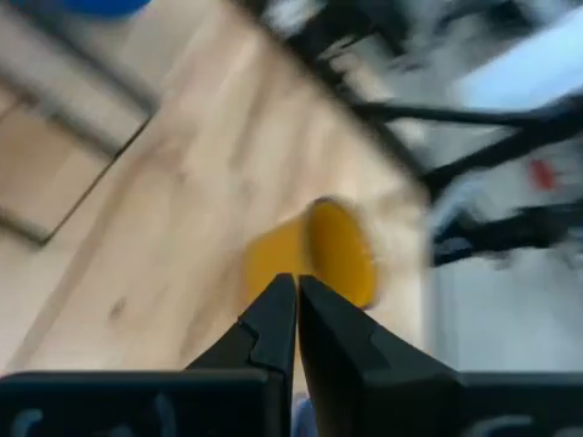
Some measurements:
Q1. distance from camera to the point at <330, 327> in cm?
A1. Looks like 7.4cm.

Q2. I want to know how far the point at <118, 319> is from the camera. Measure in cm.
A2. Maybe 29.4cm.

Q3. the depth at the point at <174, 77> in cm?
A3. Close to 49.0cm.

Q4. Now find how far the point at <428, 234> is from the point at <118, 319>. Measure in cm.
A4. Roughly 64.1cm in a straight line.

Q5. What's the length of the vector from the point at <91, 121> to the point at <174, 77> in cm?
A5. Best guess: 15.0cm.

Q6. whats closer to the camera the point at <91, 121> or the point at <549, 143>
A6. That would be the point at <91, 121>.

